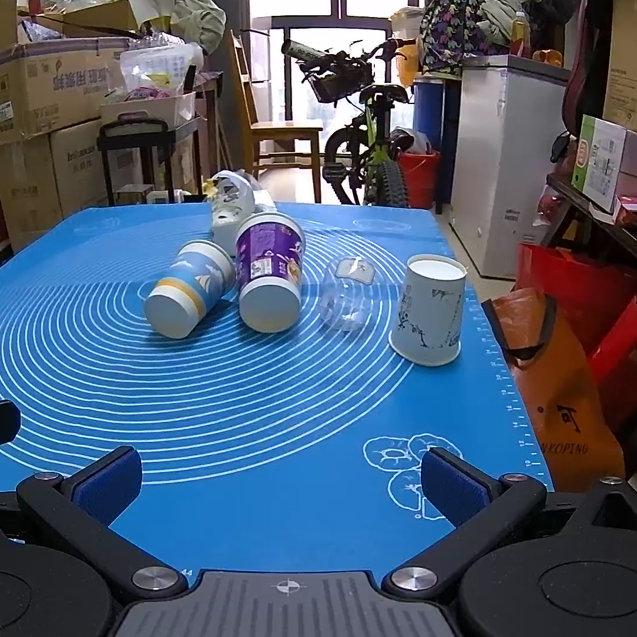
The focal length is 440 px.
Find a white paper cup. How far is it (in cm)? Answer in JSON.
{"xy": [428, 320], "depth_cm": 36.0}
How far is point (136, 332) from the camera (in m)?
0.433
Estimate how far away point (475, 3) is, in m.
1.418
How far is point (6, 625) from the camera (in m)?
0.040
